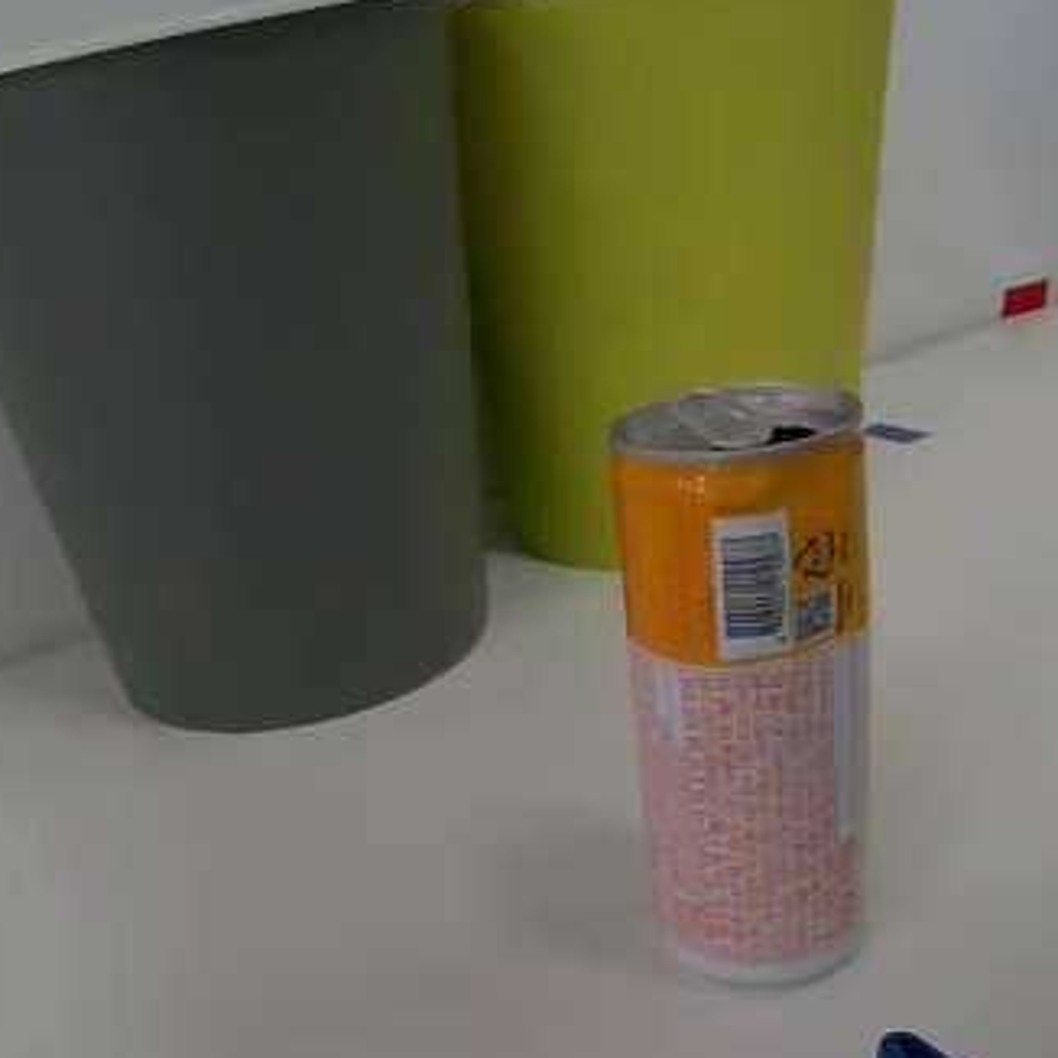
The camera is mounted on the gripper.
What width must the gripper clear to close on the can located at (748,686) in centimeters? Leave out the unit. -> 5.1
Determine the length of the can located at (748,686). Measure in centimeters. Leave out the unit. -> 13.5
